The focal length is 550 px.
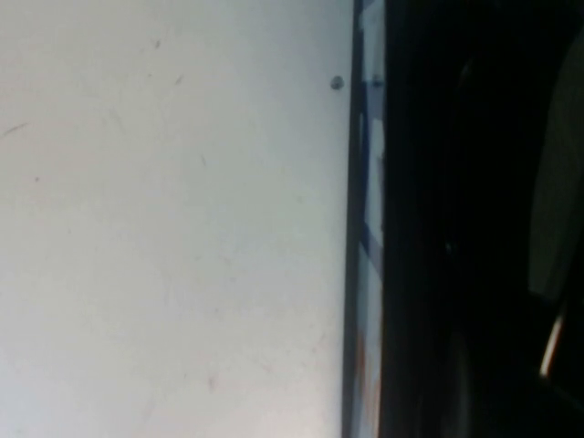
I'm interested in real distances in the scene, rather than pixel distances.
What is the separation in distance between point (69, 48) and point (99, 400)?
3.79 inches

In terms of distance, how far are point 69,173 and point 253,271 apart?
54mm

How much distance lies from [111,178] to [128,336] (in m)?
0.04

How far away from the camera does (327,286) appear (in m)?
0.15

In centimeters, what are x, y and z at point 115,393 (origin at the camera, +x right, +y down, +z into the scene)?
(-5.0, 4.7, 15.9)

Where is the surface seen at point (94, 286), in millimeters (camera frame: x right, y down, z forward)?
(-53, 15, 152)

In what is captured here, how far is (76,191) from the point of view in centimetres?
14.6

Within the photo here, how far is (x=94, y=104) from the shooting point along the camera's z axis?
14.1 centimetres

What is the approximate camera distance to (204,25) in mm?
136

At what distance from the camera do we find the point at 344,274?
14.8cm

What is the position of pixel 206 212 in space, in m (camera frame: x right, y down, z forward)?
(-0.022, -0.005, 0.147)

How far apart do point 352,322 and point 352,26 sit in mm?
76

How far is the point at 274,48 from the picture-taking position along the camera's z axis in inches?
5.36

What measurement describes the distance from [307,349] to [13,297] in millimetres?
82

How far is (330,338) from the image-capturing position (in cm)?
15.3

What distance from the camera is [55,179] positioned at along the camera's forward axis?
0.15 metres

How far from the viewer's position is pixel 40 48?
138 mm

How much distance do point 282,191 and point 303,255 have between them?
18 mm
